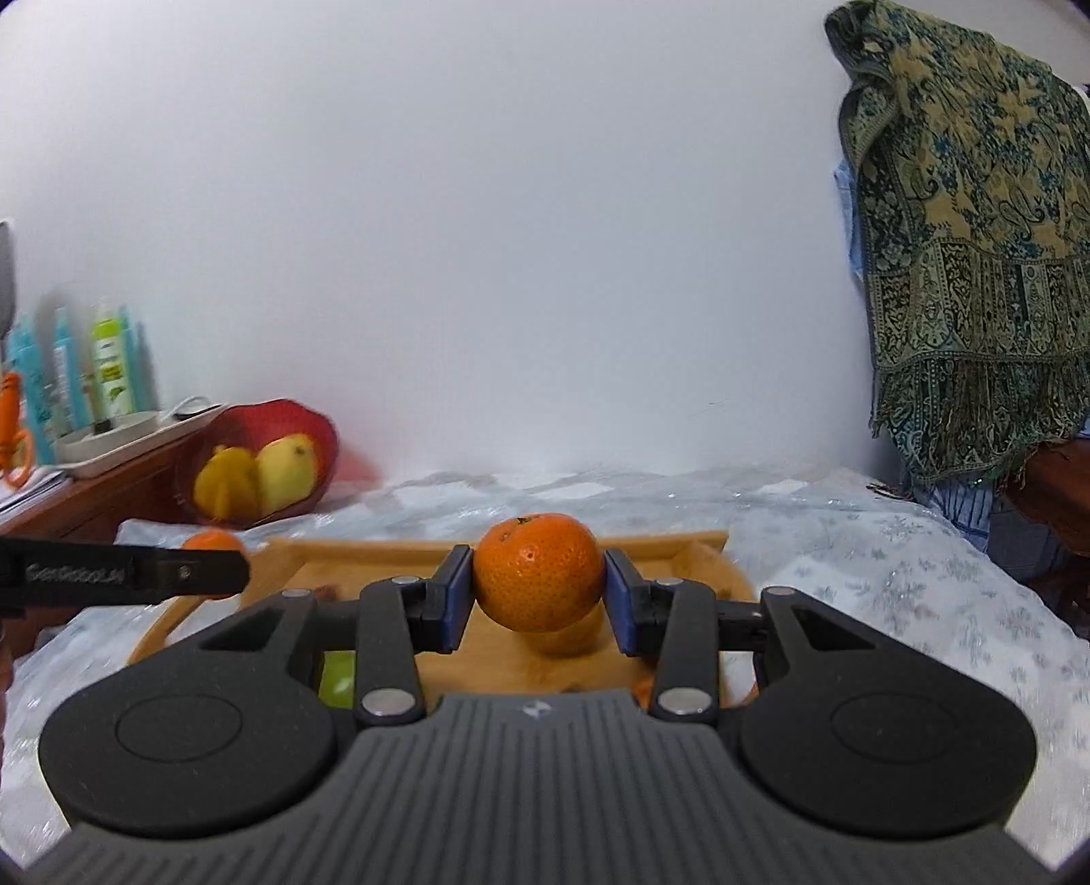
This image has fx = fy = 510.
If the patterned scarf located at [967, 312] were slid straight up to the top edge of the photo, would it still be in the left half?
no
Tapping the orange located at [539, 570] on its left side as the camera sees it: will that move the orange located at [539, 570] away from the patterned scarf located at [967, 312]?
no
